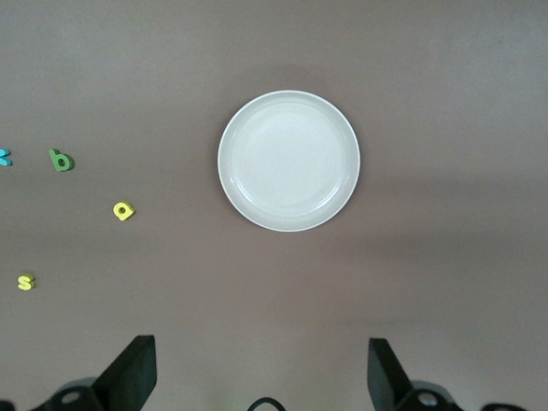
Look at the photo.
Prompt: Looking at the image, how far left or right of the fingertips is the beige plate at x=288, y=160?
Response: The lateral move that lines the hand up with the beige plate is 1.4 cm right.

Prompt: Along the approach axis, how far is the beige plate ahead of the jaws?
Response: In the pointing direction, the distance still to close between the jaws and the beige plate is 37.2 cm.

Prompt: Which direction along the image's vertical axis must the gripper shift to point at the beige plate?
Response: For the jaws to point directly at the beige plate, the camera frame direction is up.

